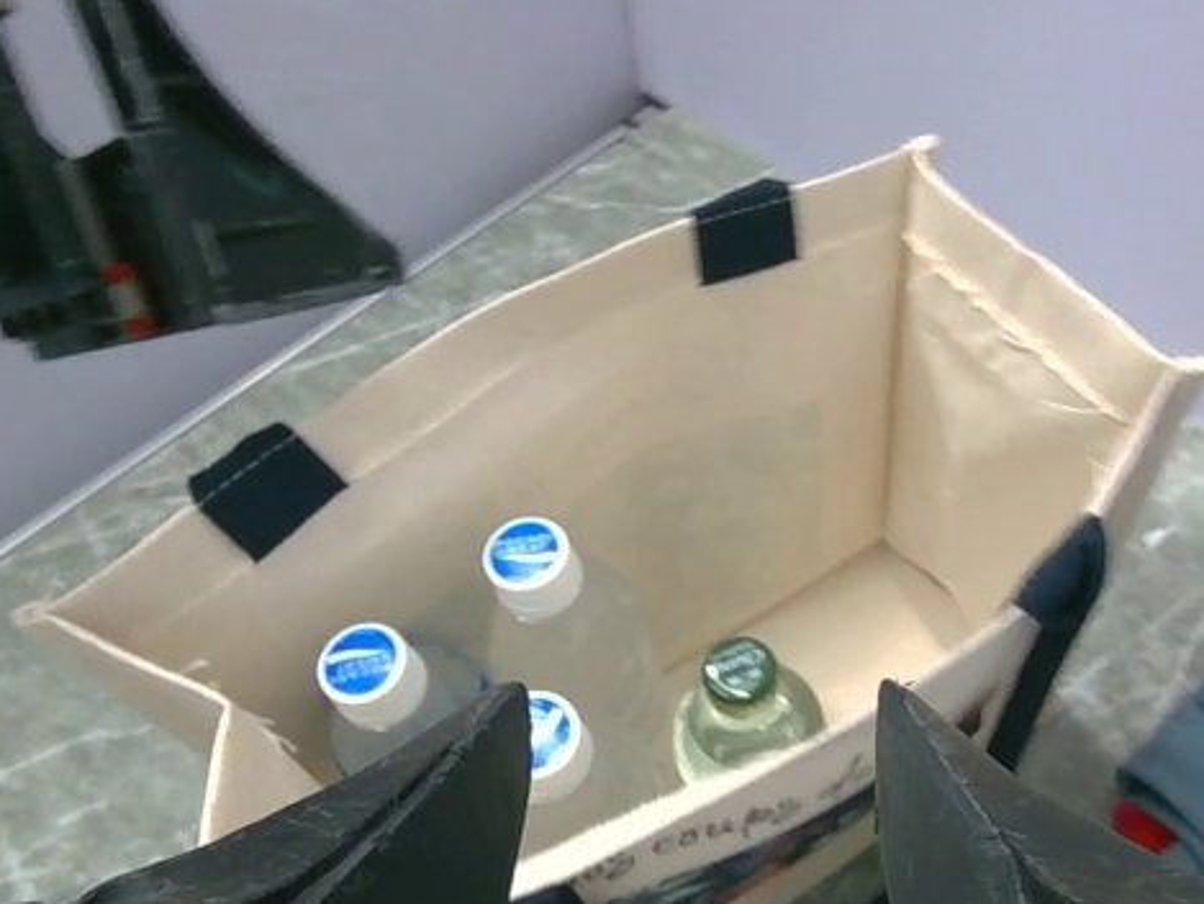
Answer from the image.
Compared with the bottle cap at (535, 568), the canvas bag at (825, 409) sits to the right in the photo.
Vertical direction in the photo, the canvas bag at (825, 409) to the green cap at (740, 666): down.
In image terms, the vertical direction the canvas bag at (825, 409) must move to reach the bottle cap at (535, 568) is down.
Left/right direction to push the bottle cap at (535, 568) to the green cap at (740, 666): right.
